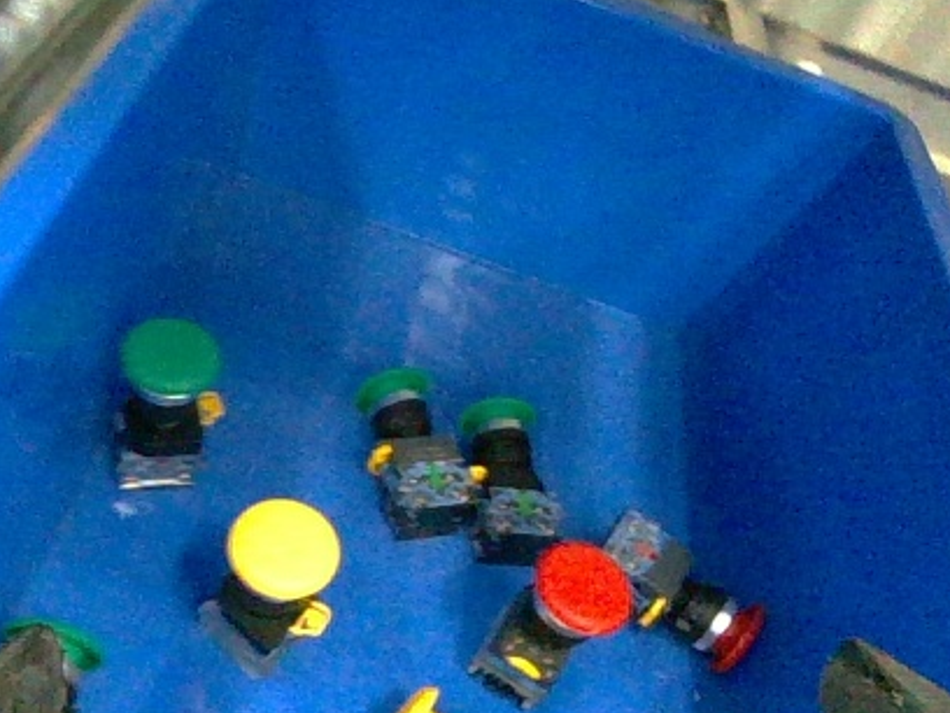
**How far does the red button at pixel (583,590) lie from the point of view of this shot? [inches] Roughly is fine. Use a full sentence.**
The camera is separated from the red button at pixel (583,590) by 14 inches.

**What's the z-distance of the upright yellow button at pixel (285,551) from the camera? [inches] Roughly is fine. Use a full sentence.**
The camera sees the upright yellow button at pixel (285,551) at a depth of 13 inches.

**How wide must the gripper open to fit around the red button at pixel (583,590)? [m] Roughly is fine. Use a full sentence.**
To grasp the red button at pixel (583,590), the gripper must open about 0.04 meters.

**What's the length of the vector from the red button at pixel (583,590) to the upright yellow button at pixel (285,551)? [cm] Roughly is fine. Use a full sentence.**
As the crow flies, the red button at pixel (583,590) to the upright yellow button at pixel (285,551) is 12 centimeters.

